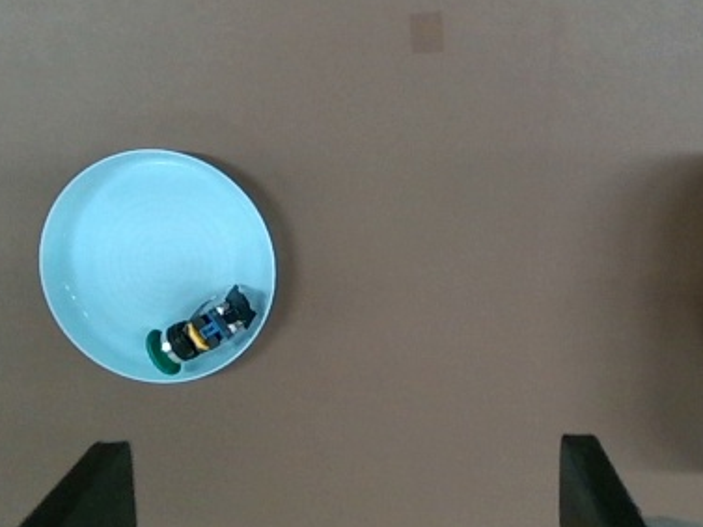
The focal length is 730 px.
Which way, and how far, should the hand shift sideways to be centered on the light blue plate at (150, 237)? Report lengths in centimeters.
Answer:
Left by 18.5 centimeters.
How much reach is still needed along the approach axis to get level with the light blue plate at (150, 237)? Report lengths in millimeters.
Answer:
404 millimeters.
